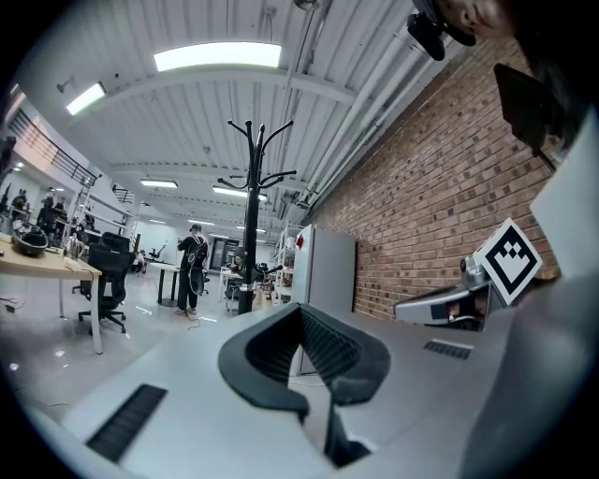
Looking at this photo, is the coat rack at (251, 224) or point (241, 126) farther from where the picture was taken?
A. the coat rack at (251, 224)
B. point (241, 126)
B
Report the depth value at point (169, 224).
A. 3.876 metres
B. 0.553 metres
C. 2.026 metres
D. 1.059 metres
A
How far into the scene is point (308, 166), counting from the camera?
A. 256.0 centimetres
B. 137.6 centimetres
A
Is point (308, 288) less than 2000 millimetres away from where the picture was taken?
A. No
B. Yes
B
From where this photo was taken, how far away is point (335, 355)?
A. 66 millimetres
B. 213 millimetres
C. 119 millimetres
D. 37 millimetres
A
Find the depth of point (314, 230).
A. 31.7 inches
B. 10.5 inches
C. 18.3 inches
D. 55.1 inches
D
